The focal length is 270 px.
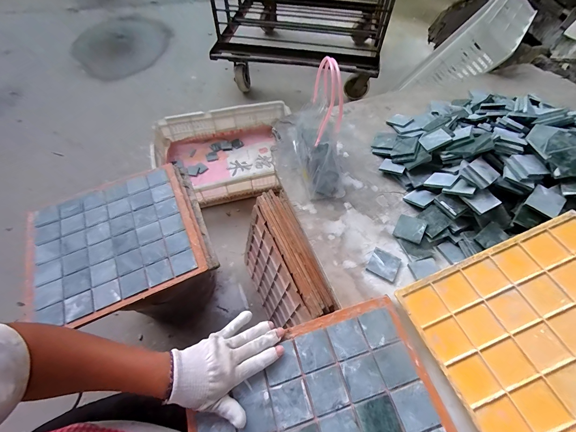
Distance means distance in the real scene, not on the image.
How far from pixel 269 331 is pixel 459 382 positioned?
0.265m

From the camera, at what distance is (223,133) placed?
3.694 feet

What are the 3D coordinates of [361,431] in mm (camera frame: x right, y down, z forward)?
(94, 275, 341)

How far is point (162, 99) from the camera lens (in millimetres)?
1162

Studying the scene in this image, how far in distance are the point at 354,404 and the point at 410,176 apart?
1.383ft

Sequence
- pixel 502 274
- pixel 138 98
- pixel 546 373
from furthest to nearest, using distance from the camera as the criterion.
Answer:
pixel 138 98
pixel 502 274
pixel 546 373

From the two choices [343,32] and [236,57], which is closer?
[236,57]

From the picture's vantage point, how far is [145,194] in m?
0.630

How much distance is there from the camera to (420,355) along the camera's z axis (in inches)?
15.24

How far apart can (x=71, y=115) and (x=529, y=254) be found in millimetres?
1315

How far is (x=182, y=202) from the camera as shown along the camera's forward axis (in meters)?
0.632

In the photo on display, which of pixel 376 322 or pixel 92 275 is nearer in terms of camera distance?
pixel 376 322

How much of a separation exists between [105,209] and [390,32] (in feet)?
5.236

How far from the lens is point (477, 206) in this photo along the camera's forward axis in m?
0.462

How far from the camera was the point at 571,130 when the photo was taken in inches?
18.59

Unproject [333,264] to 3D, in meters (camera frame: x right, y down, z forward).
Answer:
(0.081, 0.086, 0.473)

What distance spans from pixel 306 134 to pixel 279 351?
405mm

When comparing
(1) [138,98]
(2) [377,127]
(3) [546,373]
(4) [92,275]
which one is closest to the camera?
(3) [546,373]

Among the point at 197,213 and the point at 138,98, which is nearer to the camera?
the point at 197,213

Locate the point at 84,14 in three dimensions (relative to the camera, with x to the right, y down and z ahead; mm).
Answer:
(-619, -613, 811)

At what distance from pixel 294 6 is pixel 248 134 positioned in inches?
32.73

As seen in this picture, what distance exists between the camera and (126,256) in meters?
0.567

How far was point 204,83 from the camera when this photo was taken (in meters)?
1.226
